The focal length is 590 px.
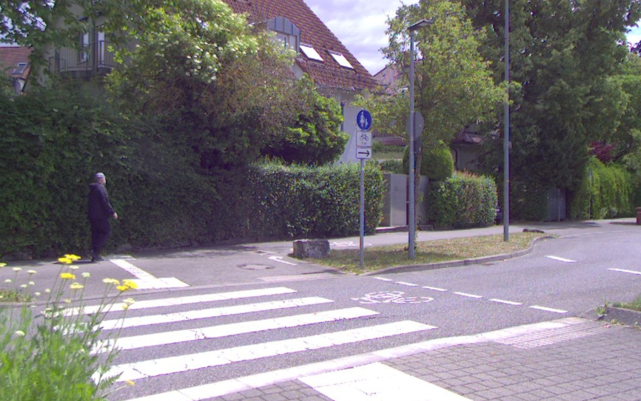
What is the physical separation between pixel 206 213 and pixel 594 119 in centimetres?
2855

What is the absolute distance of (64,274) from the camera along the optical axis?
9407 mm

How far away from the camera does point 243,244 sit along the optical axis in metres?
14.7

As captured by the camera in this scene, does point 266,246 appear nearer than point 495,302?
No

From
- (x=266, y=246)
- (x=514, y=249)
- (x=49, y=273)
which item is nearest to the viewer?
(x=49, y=273)

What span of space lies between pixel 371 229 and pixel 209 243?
7.54 m

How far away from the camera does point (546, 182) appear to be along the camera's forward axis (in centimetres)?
3392

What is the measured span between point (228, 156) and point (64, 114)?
4.84 meters

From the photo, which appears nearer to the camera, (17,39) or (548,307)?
(548,307)

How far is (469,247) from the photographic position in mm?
15163

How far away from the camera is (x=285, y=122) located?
61.0ft

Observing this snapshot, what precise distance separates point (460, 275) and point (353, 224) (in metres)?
9.35

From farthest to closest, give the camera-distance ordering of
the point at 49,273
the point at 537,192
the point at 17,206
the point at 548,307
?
the point at 537,192, the point at 17,206, the point at 49,273, the point at 548,307

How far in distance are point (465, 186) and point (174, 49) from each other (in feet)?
52.5

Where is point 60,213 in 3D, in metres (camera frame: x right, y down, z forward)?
(-5.52, 0.28, 12.12)

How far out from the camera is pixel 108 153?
12.6 m

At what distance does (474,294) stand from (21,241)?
8.72m

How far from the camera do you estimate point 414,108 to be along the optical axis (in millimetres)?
15732

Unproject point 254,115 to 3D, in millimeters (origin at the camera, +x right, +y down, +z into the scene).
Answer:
(-1824, -2235, 16143)

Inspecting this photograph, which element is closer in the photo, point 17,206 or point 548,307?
point 548,307

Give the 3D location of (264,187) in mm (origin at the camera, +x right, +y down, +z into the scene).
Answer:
(-1626, -364, 16758)

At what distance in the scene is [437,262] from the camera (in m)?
12.9

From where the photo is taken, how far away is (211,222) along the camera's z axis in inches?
598
